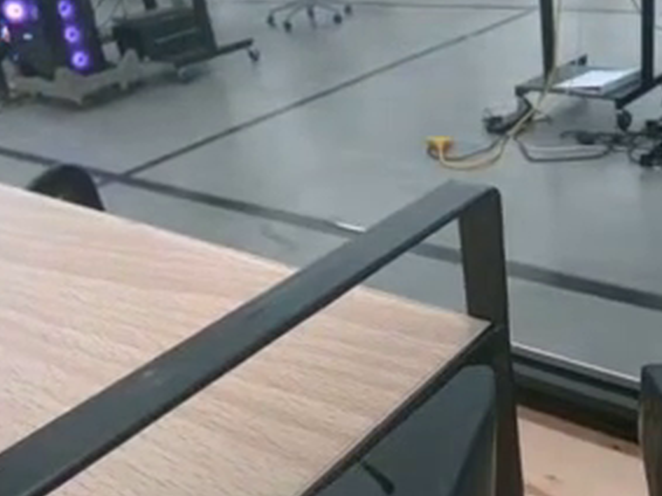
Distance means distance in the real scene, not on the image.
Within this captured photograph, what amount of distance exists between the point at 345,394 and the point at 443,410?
71mm

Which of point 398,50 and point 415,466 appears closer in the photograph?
point 415,466

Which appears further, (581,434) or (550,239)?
(550,239)

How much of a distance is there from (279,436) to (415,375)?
29 millimetres

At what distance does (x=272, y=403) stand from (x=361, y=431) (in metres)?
0.022

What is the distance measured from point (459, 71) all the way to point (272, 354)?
4091mm

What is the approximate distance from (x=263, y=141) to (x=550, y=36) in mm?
1392

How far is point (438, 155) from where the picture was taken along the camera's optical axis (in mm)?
3070

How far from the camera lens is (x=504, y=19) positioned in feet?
16.030

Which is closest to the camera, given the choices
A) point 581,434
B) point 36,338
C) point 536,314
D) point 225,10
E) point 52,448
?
point 52,448

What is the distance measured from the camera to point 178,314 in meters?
0.199

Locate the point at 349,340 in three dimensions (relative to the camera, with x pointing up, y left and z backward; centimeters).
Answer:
(-2.1, -0.5, -17.4)

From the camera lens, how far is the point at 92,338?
19.6 centimetres

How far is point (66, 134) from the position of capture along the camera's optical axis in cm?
410.3

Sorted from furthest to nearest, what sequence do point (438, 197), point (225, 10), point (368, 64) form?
point (225, 10) > point (368, 64) > point (438, 197)

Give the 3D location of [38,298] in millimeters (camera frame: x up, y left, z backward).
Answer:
(-14, 75, -222)

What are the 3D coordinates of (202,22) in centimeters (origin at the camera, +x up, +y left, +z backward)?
(135.2, 73.6, -483.0)

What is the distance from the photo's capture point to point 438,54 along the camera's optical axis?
4.459m

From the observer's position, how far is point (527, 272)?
2107 millimetres

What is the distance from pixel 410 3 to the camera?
216.66 inches

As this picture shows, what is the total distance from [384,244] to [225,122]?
381.1 centimetres

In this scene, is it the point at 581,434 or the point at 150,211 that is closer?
the point at 581,434

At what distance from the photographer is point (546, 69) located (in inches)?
132.67
